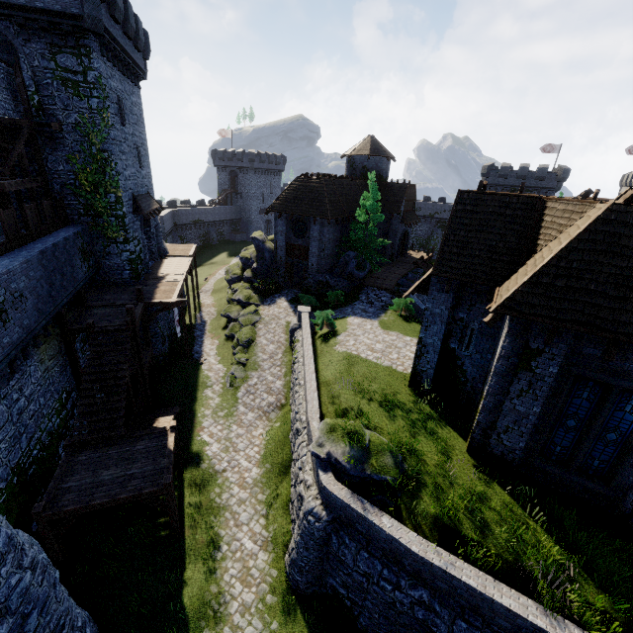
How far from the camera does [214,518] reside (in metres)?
13.9

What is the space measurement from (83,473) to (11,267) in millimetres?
8103

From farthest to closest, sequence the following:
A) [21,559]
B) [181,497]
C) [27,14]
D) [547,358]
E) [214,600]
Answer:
[27,14] → [181,497] → [214,600] → [547,358] → [21,559]

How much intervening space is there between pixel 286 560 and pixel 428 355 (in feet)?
33.1

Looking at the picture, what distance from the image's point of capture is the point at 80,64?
55.8 ft

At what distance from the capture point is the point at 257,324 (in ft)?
88.1

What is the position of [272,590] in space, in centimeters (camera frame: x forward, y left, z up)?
(1159, 161, -1005)

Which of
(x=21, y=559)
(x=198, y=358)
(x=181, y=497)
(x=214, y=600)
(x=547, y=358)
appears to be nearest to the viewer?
(x=21, y=559)

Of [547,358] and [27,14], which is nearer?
[547,358]

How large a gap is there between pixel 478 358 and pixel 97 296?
21709mm

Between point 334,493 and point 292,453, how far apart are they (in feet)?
18.8

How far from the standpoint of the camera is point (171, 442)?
13.4m

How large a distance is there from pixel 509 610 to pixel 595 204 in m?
12.0

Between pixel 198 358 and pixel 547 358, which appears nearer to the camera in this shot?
pixel 547 358

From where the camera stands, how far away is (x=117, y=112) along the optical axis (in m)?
19.8

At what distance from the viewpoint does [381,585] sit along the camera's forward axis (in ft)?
30.2

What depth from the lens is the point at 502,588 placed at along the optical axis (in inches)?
319

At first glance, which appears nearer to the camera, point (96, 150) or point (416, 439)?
point (416, 439)

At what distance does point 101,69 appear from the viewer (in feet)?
57.7

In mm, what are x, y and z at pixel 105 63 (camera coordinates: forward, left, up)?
(18219, 12155, 14547)

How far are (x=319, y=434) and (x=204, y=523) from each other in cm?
692

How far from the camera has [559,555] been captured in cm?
891

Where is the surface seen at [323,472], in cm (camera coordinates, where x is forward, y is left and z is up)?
(1097, -26, -540)
